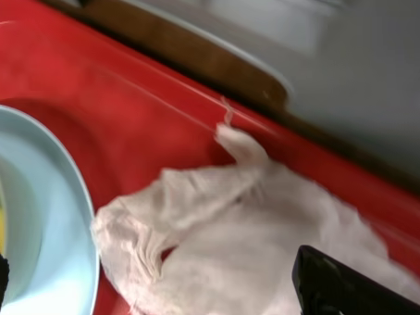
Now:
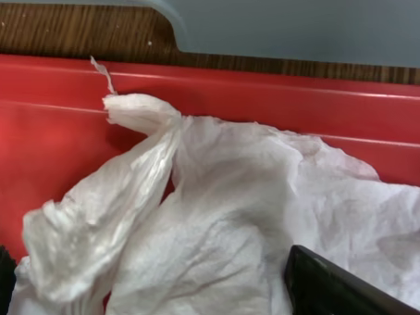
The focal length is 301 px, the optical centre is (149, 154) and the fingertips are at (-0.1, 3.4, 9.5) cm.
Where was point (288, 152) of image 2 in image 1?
[329, 213]
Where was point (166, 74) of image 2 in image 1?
[269, 128]
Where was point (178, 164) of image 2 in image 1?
[251, 188]
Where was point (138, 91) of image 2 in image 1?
[245, 129]
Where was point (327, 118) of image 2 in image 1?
[372, 203]
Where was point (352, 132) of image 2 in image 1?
[384, 220]
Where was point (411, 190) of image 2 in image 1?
[404, 277]
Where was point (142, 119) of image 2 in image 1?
[239, 149]
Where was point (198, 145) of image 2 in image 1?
[270, 182]
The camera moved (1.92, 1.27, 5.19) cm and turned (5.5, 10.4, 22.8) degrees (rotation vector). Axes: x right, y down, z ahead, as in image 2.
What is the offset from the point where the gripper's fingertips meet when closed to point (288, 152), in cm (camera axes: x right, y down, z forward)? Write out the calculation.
In image 1: (329, 213)
Lens distortion: small
With the camera's turn undone = (329, 213) rotated by (-5.5, -10.4, -22.8) degrees = (277, 177)
Parallax in y = 177 - 152 = 25 px
Pixels from centre = 177 - 154 = 23 px
Depth = (focal length * move down - pixels from centre * move ahead) / parallax = (301 * 1.27 - 23 * 5.19) / 25 = (382.27 - 119.37) / 25 = 262.9 / 25 = 10.5 cm
Right of the camera = (x - centre x) * depth / focal length = (288 - 149) * 10.5 / 301 = 4.8 cm
Down from the camera = (y - centre y) * depth / focal length = (152 - 154) * 10.5 / 301 = -0.1 cm
From the fingertips = (right, down, depth) - fingertips = (4.8, -0.1, 10.5) - (-0.1, 3.4, 9.5) = (4.9, -3.5, 1.0) cm
Between the fingers? no
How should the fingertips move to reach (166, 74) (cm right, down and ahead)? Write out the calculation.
In image 1: (269, 128)
Lens distortion: small
With the camera's turn undone = (269, 128) rotated by (-5.5, -10.4, -22.8) degrees = (197, 125)
Parallax in y = 125 - 74 = 51 px
Pixels from centre = 125 - 154 = -29 px
Depth = (focal length * move down - pixels from centre * move ahead) / parallax = (301 * 1.27 - (-29) * 5.19) / 51 = (382.27 - (-150.51)) / 51 = 532.78 / 51 = 10.4 cm
Right of the camera = (x - centre x) * depth / focal length = (166 - 149) * 10.4 / 301 = 0.6 cm
Down from the camera = (y - centre y) * depth / focal length = (74 - 154) * 10.4 / 301 = -2.8 cm
From the fingertips = (right, down, depth) - fingertips = (0.6, -2.8, 10.4) - (-0.1, 3.4, 9.5) = (0.7, -6.2, 0.9) cm
Between the fingers? no
